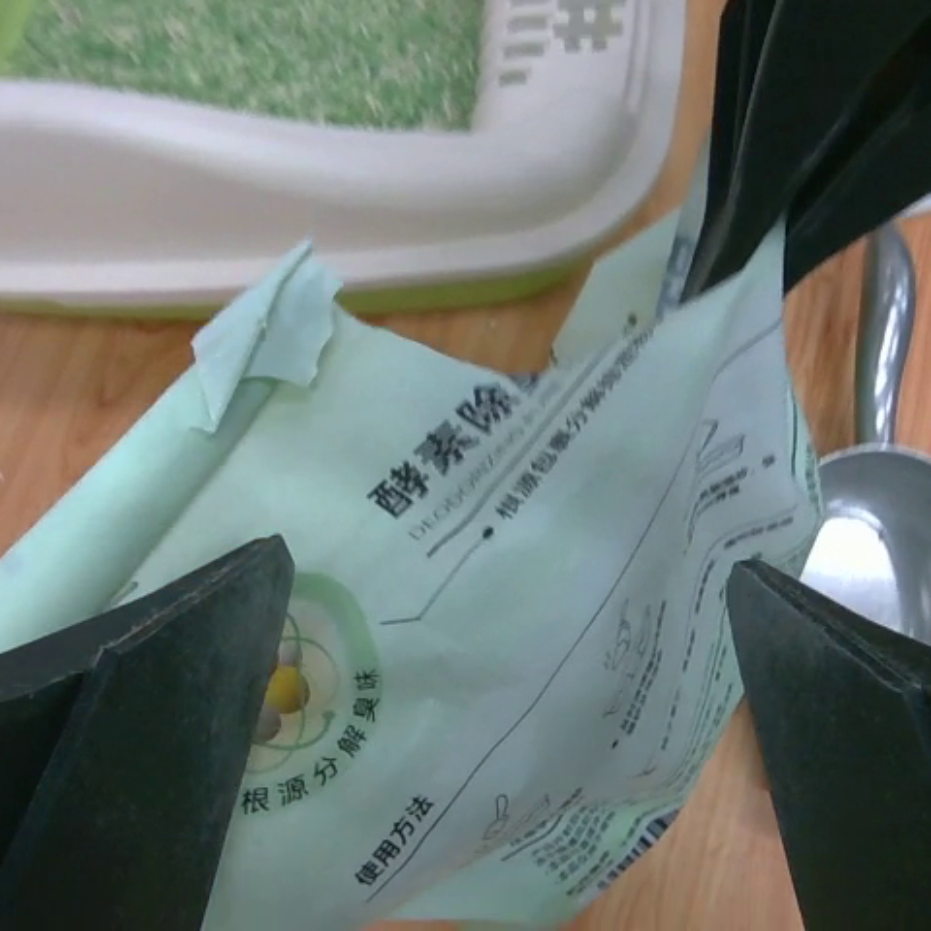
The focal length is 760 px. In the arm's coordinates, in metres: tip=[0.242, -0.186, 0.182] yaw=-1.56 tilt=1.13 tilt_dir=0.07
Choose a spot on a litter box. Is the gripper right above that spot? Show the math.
Litter box: pixel (64, 192)
Where the gripper would land: (506, 566)
Offset right in the image ≈ -0.153 m
Offset up in the image ≈ 0.126 m
Image right, in the arm's axes = (cos(yaw), sin(yaw)) = (cos(-1.56), sin(-1.56)) = (0.011, -1.000)
Image up, in the arm's axes = (-sin(yaw), cos(yaw)) = (1.000, 0.011)
Move = offset right * image right + offset up * image up = -0.153 * (0.011, -1.000) + 0.126 * (1.000, 0.011) = (0.124, 0.154) m
Target = tip + move = (0.242, -0.186) + (0.124, 0.154) = (0.366, -0.032) m
Distance to move = sqrt(0.124^2 + 0.154^2) = 0.198 m
Lined up (within 0.02 m)? 0.198 >= 0.02, so no
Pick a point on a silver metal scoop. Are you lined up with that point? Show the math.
Silver metal scoop: pixel (906, 551)
Where the gripper would land: (506, 566)
Offset right in the image ≈ 0.138 m
Offset up in the image ≈ 0.029 m
Image right, in the arm's axes = (cos(yaw), sin(yaw)) = (cos(-1.56), sin(-1.56)) = (0.011, -1.000)
Image up, in the arm's axes = (-sin(yaw), cos(yaw)) = (1.000, 0.011)
Move = offset right * image right + offset up * image up = 0.138 * (0.011, -1.000) + 0.029 * (1.000, 0.011) = (0.031, -0.138) m
Target = tip + move = (0.242, -0.186) + (0.031, -0.138) = (0.273, -0.324) m
Distance to move = sqrt(0.031^2 + (-0.138)^2) = 0.141 m
Lined up (within 0.02 m)? 0.141 >= 0.02, so no
